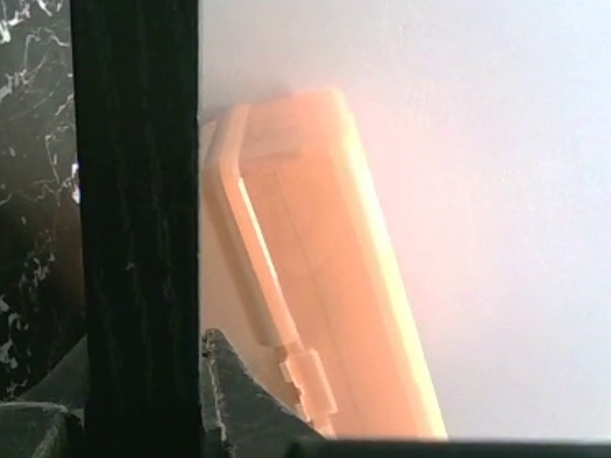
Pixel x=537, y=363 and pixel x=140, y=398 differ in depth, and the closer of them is pixel x=140, y=398.
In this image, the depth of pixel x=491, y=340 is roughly 897 mm.
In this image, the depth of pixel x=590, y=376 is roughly 926 mm.
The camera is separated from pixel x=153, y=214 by 89 mm.
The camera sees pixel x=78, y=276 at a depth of 500 mm.
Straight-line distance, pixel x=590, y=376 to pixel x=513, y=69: 406 mm.
